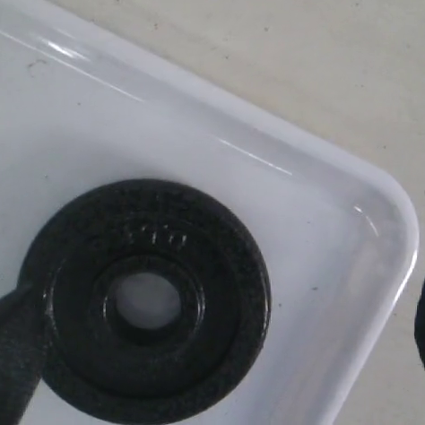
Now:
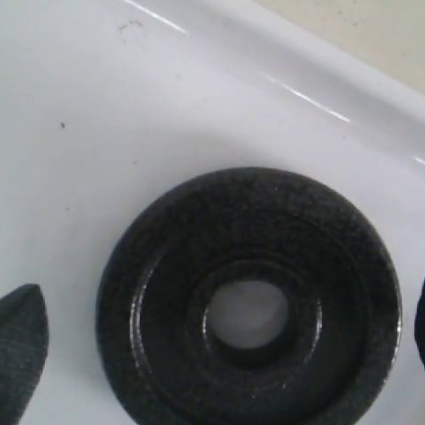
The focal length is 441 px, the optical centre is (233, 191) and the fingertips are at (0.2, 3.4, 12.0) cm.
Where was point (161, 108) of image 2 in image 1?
[68, 132]
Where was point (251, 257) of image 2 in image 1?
[141, 254]
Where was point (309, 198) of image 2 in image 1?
[185, 204]
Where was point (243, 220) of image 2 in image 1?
[133, 223]
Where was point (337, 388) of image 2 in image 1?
[216, 358]
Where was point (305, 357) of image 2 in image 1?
[189, 333]
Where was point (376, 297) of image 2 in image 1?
[243, 283]
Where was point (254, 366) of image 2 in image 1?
[150, 342]
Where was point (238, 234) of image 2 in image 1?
[129, 235]
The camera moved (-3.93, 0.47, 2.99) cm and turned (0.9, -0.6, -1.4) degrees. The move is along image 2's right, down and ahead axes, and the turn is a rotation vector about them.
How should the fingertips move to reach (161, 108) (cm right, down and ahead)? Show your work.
In image 1: (68, 132)
Lens distortion: small
Corrected for the turn = (68, 132) rotated by (-0.9, 0.6, 1.4) degrees = (75, 135)
Parallax in x = 75 - 161 = -86 px
Pixels from centre = 75 - 233 = -158 px
Depth = (focal length * move right - pixels from centre * move ahead) / parallax = (441 * (-3.93) - (-158) * 2.99) / (-86) = (-1733.13 - (-472.42)) / (-86) = -1260.71 / (-86) = 14.7 cm
Right of the camera = (x - centre x) * depth / focal length = (161 - 233) * 14.7 / 441 = -2.4 cm
Down from the camera = (y - centre y) * depth / focal length = (108 - 191) * 14.7 / 441 = -2.8 cm
From the fingertips = (right, down, depth) - fingertips = (-2.4, -2.8, 14.7) - (0.2, 3.4, 12.0) = (-2.6, -6.2, 2.7) cm
If I closed now, would that point be between the fingertips? no
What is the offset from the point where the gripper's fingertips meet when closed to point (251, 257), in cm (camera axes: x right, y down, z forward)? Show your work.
In image 1: (141, 254)
Lens distortion: small
Corrected for the turn = (141, 254) rotated by (-0.9, 0.6, 1.4) degrees = (144, 259)
Parallax in x = 144 - 251 = -107 px
Pixels from centre = 144 - 233 = -89 px
Depth = (focal length * move right - pixels from centre * move ahead) / parallax = (441 * (-3.93) - (-89) * 2.99) / (-107) = (-1733.13 - (-266.11)) / (-107) = -1467.02 / (-107) = 13.7 cm
Right of the camera = (x - centre x) * depth / focal length = (251 - 233) * 13.7 / 441 = 0.6 cm
Down from the camera = (y - centre y) * depth / focal length = (257 - 191) * 13.7 / 441 = 2.1 cm
From the fingertips = (right, down, depth) - fingertips = (0.6, 2.1, 13.7) - (0.2, 3.4, 12.0) = (0.4, -1.3, 1.7) cm
If I closed now, would that point be between the fingertips? no
